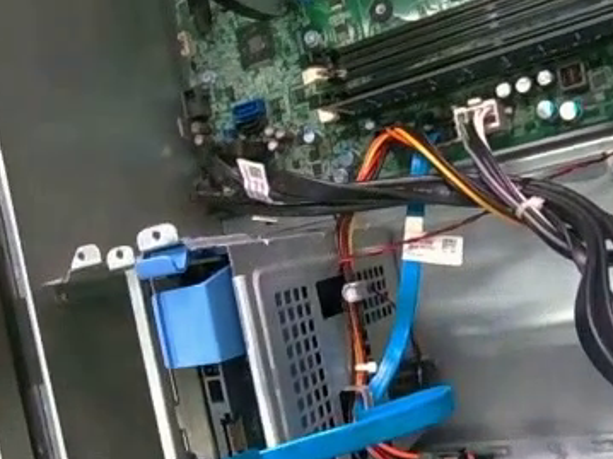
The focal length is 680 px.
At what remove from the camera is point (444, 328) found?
0.35 m

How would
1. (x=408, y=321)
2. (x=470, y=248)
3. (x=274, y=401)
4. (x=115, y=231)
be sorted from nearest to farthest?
(x=274, y=401) → (x=408, y=321) → (x=115, y=231) → (x=470, y=248)

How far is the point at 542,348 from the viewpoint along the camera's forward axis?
12.73 inches

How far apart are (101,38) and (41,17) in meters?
0.04

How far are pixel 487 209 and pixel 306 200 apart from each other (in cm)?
7.5

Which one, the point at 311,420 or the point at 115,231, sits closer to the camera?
the point at 311,420

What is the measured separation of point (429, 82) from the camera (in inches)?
12.05

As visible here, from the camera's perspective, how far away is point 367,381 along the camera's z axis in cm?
28.4

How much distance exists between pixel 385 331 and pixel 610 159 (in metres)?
0.12

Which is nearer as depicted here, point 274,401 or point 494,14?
point 274,401

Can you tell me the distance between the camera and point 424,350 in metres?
0.35

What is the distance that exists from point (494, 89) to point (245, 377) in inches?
6.75

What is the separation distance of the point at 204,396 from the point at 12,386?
0.238ft

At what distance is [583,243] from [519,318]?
0.10 m

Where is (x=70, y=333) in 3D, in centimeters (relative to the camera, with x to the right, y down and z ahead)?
(-9.2, 4.1, 26.5)

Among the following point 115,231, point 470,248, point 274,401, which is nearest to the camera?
point 274,401

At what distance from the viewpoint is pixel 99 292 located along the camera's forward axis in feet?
0.96

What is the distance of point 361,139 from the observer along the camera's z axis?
343 millimetres

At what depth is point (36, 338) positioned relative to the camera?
0.24m

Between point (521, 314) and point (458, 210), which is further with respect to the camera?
point (521, 314)

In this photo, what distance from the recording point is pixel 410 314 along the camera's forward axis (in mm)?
282

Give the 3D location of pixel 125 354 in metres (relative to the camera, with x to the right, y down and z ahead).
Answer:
(-0.082, 0.056, 0.306)

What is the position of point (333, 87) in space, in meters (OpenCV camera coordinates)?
(0.014, -0.070, 0.343)
